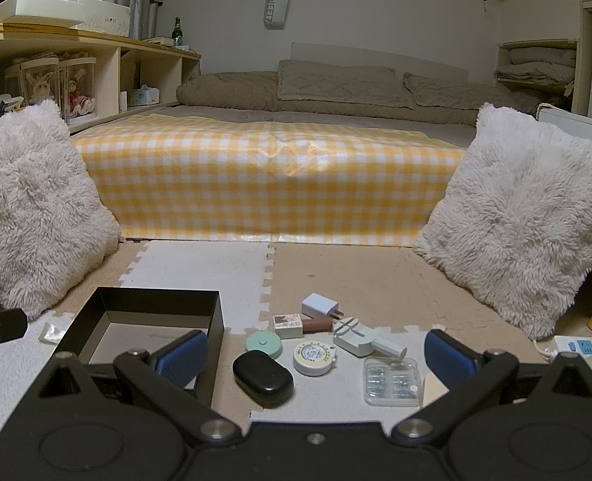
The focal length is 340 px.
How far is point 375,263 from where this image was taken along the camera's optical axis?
26.15 inches

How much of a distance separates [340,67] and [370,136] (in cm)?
124.6

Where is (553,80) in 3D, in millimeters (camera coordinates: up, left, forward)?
(863, -1337, 1228)

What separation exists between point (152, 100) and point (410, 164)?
130.5 centimetres

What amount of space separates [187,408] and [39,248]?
0.58m

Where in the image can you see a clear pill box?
(392, 381)

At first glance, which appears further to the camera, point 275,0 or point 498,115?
point 275,0

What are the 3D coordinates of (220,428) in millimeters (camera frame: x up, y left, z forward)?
(-35, 15, 55)

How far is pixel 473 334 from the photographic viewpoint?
1.511ft

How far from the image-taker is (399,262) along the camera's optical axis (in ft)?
2.19

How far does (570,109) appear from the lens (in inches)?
50.30

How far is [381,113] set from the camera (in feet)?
5.27

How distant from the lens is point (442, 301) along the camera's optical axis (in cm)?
54.6

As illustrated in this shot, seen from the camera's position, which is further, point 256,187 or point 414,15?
point 414,15

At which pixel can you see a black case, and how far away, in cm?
[262, 377], 35.9 cm

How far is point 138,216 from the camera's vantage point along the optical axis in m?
0.72

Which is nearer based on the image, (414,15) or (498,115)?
(498,115)

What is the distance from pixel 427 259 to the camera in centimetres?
66.6

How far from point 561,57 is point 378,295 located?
1.72 meters
